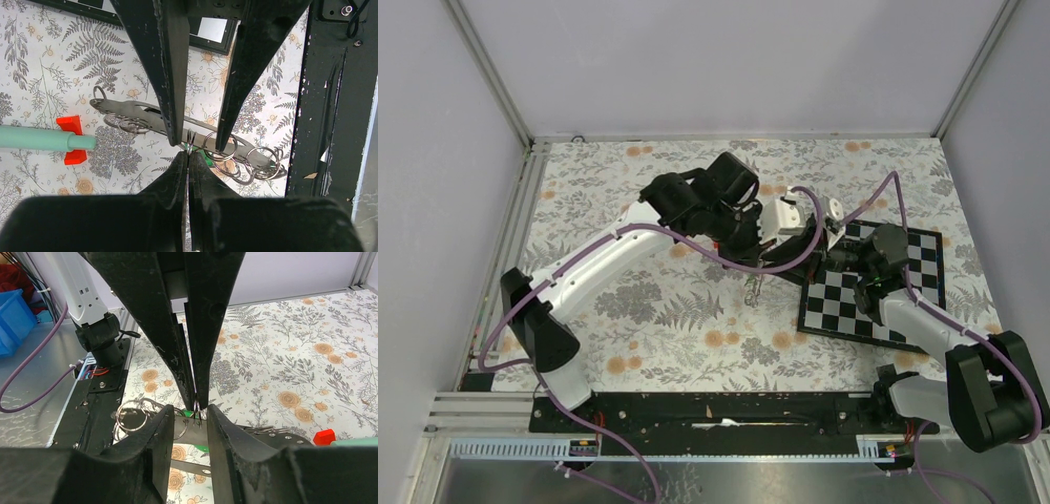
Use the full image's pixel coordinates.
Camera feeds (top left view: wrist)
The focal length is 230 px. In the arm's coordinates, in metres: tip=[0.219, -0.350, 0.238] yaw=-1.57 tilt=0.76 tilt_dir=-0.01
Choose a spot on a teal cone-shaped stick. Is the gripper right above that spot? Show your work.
Teal cone-shaped stick: at (23, 137)
Spot straight below the gripper: (191, 124)
Gap right in the picture ≈ -0.252 m
Gap up in the picture ≈ -0.018 m
Picture right, in the arm's axes = (cos(yaw), sin(yaw)) = (cos(-1.57), sin(-1.57)) = (0.001, -1.000)
Picture up, in the arm's axes = (-sin(yaw), cos(yaw)) = (1.000, 0.001)
Move = gap right · picture right + gap up · picture up = -0.252 · (0.001, -1.000) + (-0.018) · (1.000, 0.001) = (-0.018, 0.252) m
Target = tip + move = (0.219, -0.350) + (-0.018, 0.252) = (0.201, -0.098) m
Length of the move = √((-0.018)² + 0.252²) = 0.253 m
Lined up (within 0.02 m)? 0.253 ≥ 0.02, so no
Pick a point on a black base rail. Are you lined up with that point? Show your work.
Black base rail: at (328, 105)
Spot straight below the gripper: (191, 124)
Gap right in the picture ≈ 0.227 m
Gap up in the picture ≈ 0.034 m
Picture right, in the arm's axes = (cos(yaw), sin(yaw)) = (cos(-1.57), sin(-1.57)) = (0.001, -1.000)
Picture up, in the arm's axes = (-sin(yaw), cos(yaw)) = (1.000, 0.001)
Move = gap right · picture right + gap up · picture up = 0.227 · (0.001, -1.000) + 0.034 · (1.000, 0.001) = (0.034, -0.227) m
Target = tip + move = (0.219, -0.350) + (0.034, -0.227) = (0.253, -0.577) m
Length of the move = √(0.034² + (-0.227)²) = 0.230 m
Lined up (within 0.02 m)? 0.230 ≥ 0.02, so no
